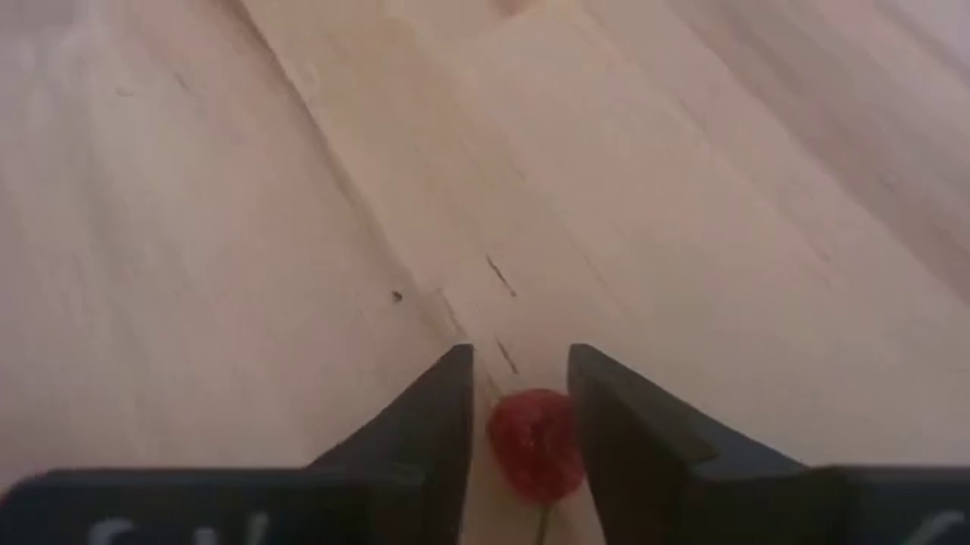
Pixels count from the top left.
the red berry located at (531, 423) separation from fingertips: 14 millimetres
